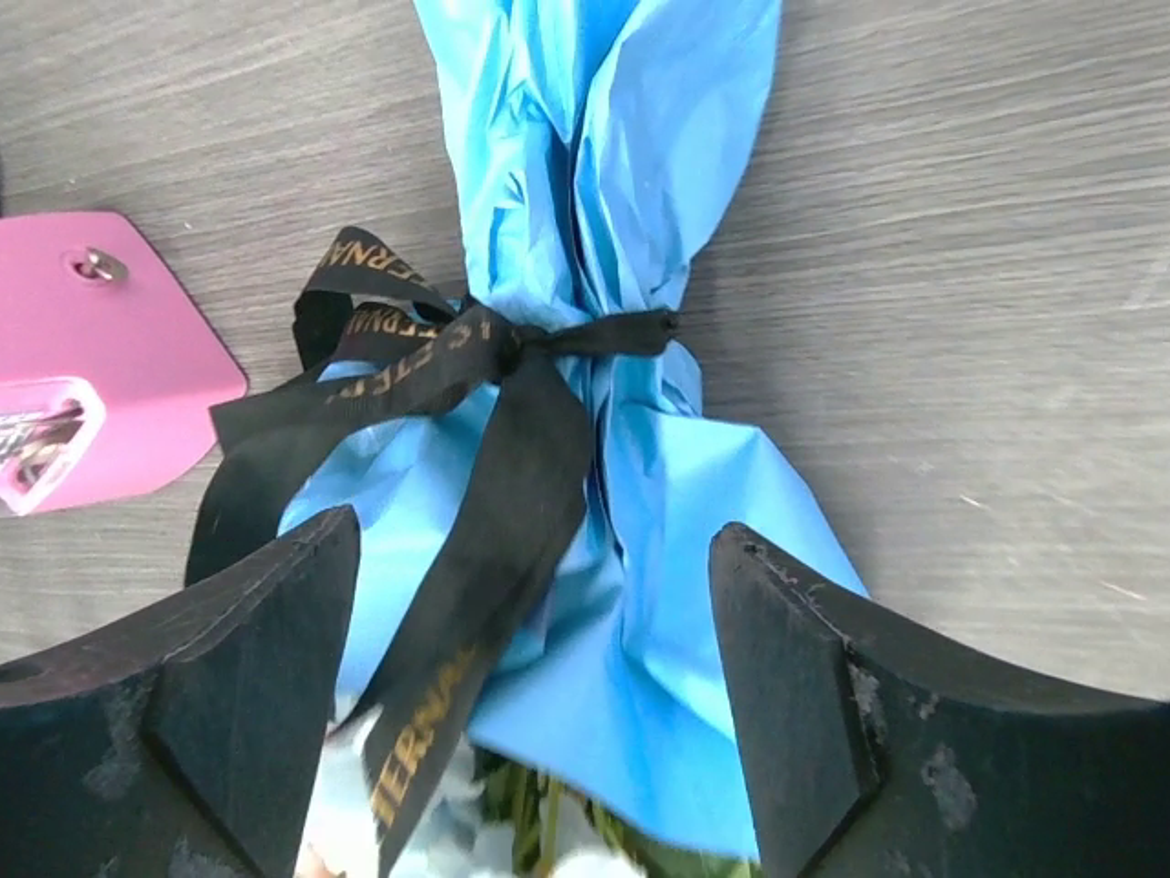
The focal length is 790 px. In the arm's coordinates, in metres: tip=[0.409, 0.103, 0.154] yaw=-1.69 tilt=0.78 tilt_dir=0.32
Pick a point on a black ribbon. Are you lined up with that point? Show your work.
Black ribbon: at (441, 346)
Spot straight below the gripper: (625, 465)
Error right in the image ≈ -0.037 m
Error up in the image ≈ 0.032 m
Image right, in the arm's axes = (cos(yaw), sin(yaw)) = (cos(-1.69), sin(-1.69)) = (-0.119, -0.993)
Image up, in the arm's axes = (-sin(yaw), cos(yaw)) = (0.993, -0.119)
Move = error right * image right + error up * image up = -0.037 * (-0.119, -0.993) + 0.032 * (0.993, -0.119) = (0.036, 0.033) m
Goal = tip + move = (0.409, 0.103) + (0.036, 0.033) = (0.445, 0.136) m
Distance to move = sqrt(0.036^2 + 0.033^2) = 0.049 m
Lined up (within 0.02 m)? 0.049 >= 0.02, so no
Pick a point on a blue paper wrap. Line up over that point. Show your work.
Blue paper wrap: at (602, 92)
Spot straight below the gripper: (625, 465)
Error right in the image ≈ -0.005 m
Error up in the image ≈ 0.089 m
Image right, in the arm's axes = (cos(yaw), sin(yaw)) = (cos(-1.69), sin(-1.69)) = (-0.119, -0.993)
Image up, in the arm's axes = (-sin(yaw), cos(yaw)) = (0.993, -0.119)
Move = error right * image right + error up * image up = -0.005 * (-0.119, -0.993) + 0.089 * (0.993, -0.119) = (0.089, -0.006) m
Goal = tip + move = (0.409, 0.103) + (0.089, -0.006) = (0.498, 0.097) m
Distance to move = sqrt(0.089^2 + (-0.006)^2) = 0.089 m
Lined up before the move (within 0.02 m)? 0.089 >= 0.02, so no
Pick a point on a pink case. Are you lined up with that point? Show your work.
Pink case: at (21, 321)
Spot straight below the gripper: (625, 465)
Error right in the image ≈ -0.228 m
Error up in the image ≈ 0.032 m
Image right, in the arm's axes = (cos(yaw), sin(yaw)) = (cos(-1.69), sin(-1.69)) = (-0.119, -0.993)
Image up, in the arm's axes = (-sin(yaw), cos(yaw)) = (0.993, -0.119)
Move = error right * image right + error up * image up = -0.228 * (-0.119, -0.993) + 0.032 * (0.993, -0.119) = (0.059, 0.223) m
Goal = tip + move = (0.409, 0.103) + (0.059, 0.223) = (0.468, 0.326) m
Distance to move = sqrt(0.059^2 + 0.223^2) = 0.231 m
Lined up (within 0.02 m)? 0.231 >= 0.02, so no
